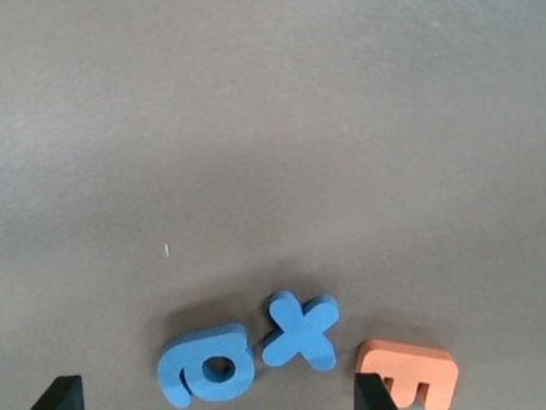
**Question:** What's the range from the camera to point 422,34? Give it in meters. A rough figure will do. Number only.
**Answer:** 0.15

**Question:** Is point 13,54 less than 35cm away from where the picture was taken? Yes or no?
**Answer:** yes

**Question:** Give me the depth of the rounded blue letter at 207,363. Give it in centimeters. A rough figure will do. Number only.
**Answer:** 17

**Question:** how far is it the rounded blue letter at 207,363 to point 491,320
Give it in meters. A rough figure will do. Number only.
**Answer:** 0.10

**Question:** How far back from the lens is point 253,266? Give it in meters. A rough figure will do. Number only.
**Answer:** 0.17

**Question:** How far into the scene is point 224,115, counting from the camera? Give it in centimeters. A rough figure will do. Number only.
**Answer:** 16

